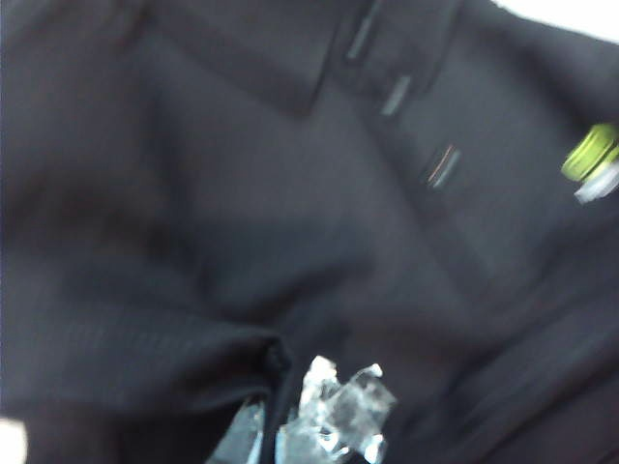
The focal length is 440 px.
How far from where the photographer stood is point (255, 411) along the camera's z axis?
0.088 m
